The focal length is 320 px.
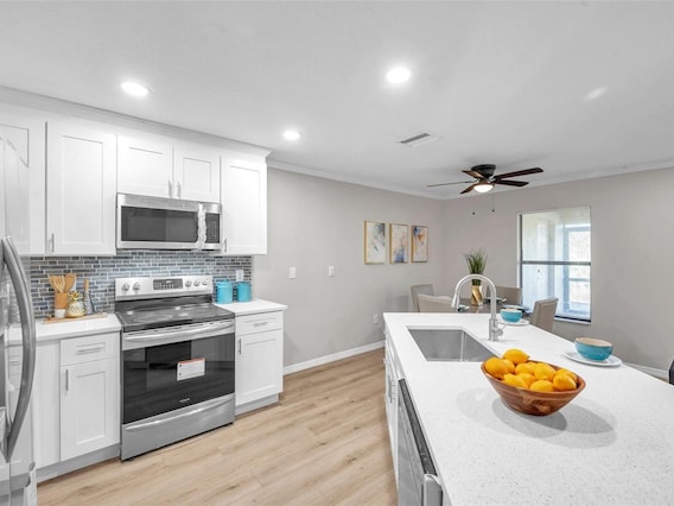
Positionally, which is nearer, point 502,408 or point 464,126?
point 502,408

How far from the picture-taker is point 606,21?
1350 millimetres

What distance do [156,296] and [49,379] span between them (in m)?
0.86

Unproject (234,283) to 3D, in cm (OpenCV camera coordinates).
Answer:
(-99, 29, 311)

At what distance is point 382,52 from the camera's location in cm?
159

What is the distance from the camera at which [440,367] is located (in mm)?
1383

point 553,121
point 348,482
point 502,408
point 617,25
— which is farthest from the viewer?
point 553,121

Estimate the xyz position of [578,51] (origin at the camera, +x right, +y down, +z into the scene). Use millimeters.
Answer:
(1210, -1006, 1553)

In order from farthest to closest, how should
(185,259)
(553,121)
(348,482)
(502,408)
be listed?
(185,259)
(553,121)
(348,482)
(502,408)

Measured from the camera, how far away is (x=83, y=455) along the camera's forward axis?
2.04 meters

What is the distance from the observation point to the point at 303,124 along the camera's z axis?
2501 mm

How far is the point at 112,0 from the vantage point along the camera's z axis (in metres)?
1.30

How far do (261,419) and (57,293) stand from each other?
5.77ft

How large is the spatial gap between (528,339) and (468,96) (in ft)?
5.02

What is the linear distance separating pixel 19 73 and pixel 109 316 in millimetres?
1573

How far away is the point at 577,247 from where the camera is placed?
13.2ft

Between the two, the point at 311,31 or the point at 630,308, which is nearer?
the point at 311,31

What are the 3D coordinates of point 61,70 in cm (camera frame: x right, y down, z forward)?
(-153, -101, 180)

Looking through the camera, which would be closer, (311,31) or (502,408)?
(502,408)

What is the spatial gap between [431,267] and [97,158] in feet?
14.9

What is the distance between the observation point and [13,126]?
1.98 meters

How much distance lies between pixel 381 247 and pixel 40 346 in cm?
360

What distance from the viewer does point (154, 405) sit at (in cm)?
219
